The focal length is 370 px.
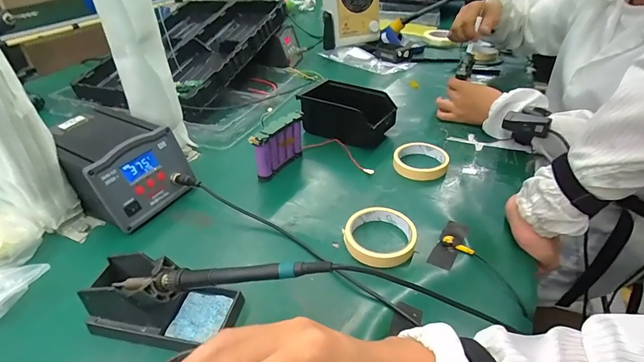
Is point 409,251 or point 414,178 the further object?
point 414,178

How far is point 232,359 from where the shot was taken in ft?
0.695

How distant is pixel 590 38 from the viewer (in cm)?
80.0

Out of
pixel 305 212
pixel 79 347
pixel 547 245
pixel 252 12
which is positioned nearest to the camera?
pixel 79 347

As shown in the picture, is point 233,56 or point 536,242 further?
point 233,56

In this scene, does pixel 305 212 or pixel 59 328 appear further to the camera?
pixel 305 212

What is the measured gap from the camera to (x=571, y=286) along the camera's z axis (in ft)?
2.512

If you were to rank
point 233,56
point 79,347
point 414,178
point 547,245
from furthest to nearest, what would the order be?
1. point 233,56
2. point 414,178
3. point 547,245
4. point 79,347

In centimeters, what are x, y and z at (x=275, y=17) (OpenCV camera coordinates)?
(-12.2, -43.1, 97.4)

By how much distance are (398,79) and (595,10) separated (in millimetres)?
437

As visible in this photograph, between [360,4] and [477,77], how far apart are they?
1.318 ft

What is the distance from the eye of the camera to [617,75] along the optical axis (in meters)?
0.674

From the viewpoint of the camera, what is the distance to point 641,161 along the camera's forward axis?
1.145 feet

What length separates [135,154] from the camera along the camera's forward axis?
20.21 inches

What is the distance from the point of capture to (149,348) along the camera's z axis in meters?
0.379

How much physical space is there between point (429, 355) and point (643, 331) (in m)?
0.173

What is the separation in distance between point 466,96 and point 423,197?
0.278 meters

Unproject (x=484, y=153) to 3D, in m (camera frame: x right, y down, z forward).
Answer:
(0.289, -0.049, 0.650)

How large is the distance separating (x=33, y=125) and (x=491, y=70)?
1006 millimetres

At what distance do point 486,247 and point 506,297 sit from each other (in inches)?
2.76

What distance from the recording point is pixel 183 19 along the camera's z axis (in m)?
1.106

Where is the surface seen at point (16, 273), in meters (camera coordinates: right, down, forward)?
(-0.348, 0.106, 0.426)

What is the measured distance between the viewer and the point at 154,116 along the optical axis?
23.84 inches
